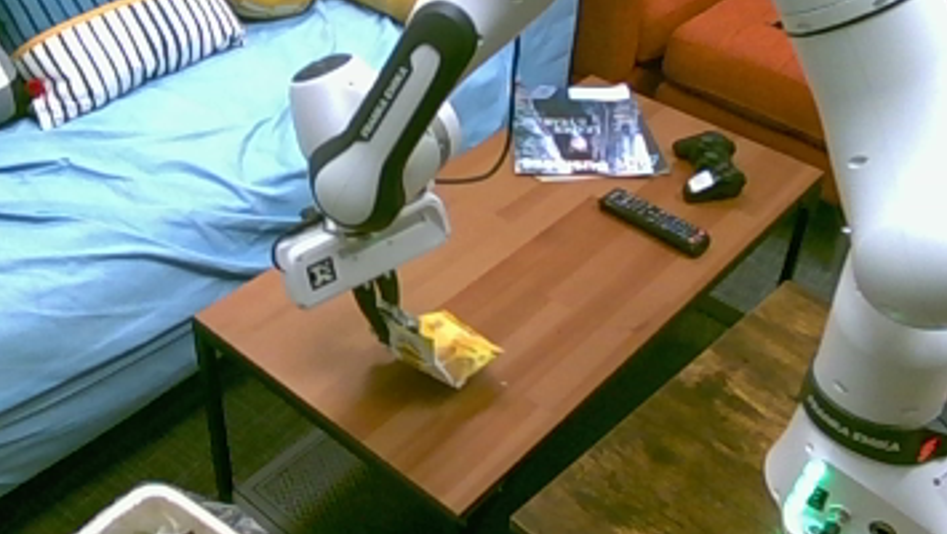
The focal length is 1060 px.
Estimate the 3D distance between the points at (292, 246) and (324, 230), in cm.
4.0
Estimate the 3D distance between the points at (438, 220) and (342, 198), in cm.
23.8
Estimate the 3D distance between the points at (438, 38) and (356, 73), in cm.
19.1
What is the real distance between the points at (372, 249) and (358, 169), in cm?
21.9
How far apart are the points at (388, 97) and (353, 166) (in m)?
0.078
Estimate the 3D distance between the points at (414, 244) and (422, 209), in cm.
4.2
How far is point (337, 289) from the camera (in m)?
1.163
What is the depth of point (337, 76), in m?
1.059
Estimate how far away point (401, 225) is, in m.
1.182
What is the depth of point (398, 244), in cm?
118.5
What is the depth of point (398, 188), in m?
0.970
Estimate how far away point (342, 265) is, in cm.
115.7
